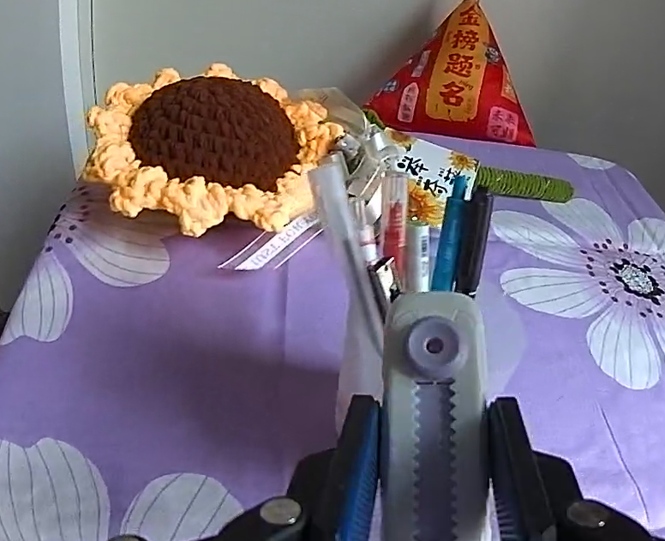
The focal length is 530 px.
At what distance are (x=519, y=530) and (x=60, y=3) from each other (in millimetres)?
703

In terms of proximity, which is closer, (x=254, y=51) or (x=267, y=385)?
(x=267, y=385)

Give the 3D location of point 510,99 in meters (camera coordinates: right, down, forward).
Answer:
(0.204, -0.205, 0.573)

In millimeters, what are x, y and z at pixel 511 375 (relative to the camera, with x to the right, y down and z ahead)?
(111, 66, 313)

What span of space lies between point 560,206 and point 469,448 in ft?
1.404

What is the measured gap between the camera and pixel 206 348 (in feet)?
1.008

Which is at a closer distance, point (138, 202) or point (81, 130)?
point (138, 202)

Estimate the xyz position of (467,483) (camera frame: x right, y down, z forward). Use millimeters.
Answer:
(27, 45, 102)

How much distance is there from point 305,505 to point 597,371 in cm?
30.2

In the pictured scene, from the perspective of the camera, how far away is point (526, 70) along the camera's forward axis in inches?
27.49

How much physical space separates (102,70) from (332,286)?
0.537 meters

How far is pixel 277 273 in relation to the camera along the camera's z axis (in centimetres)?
36.1

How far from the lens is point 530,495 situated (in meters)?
0.074

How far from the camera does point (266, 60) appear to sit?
26.59 inches

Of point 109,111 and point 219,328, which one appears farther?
point 109,111

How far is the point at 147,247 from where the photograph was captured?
0.367 meters

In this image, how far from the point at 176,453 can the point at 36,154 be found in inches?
23.62

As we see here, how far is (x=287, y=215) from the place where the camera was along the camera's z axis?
0.363m

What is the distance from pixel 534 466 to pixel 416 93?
0.568 m

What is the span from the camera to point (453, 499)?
10.1cm

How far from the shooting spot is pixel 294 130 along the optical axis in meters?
0.415

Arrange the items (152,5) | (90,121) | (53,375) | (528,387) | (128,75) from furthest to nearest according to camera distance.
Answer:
(128,75) > (152,5) > (90,121) > (528,387) > (53,375)

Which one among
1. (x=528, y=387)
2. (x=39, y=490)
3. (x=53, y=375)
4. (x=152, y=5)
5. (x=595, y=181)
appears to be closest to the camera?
(x=39, y=490)
